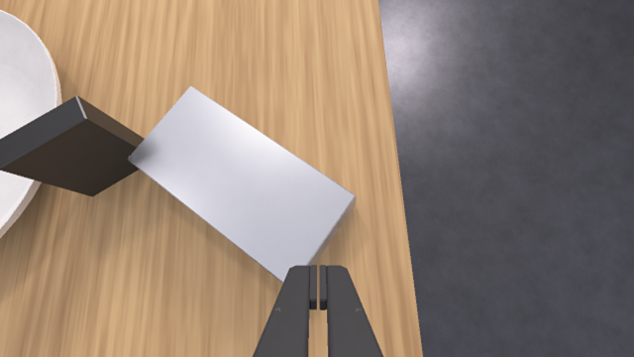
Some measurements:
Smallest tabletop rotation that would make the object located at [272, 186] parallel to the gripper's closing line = 36 deg
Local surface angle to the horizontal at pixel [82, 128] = 89 deg
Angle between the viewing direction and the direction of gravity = 17 deg
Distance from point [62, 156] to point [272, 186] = 135 mm
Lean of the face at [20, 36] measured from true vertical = 49 deg
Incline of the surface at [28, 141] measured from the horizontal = 0 deg
